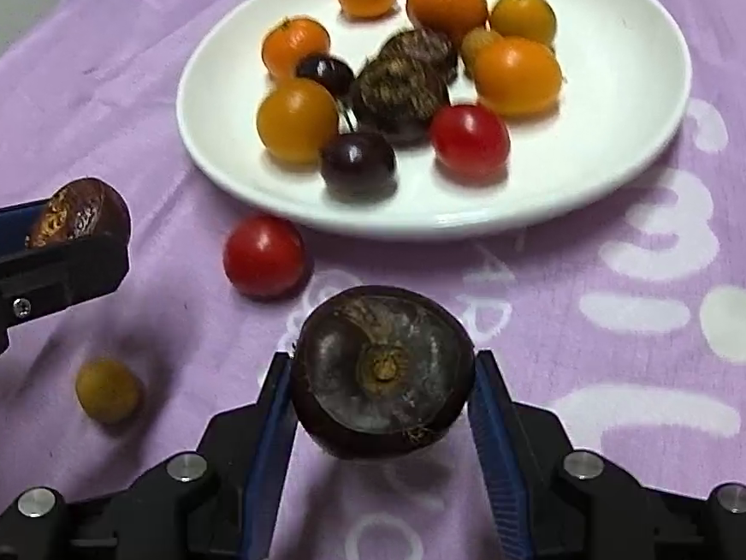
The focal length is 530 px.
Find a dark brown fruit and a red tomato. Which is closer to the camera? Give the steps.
Dark brown fruit: at (382, 360), depth ≈ 10.8 cm
Red tomato: at (263, 252), depth ≈ 18.2 cm
Depths: 10.8 < 18.2
Closer to the camera: dark brown fruit
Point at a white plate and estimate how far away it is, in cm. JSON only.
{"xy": [619, 47], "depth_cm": 24.8}
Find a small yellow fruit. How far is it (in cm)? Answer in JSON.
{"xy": [106, 387], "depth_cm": 16.2}
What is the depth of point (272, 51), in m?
0.264
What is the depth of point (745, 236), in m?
0.177
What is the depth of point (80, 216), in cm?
13.9
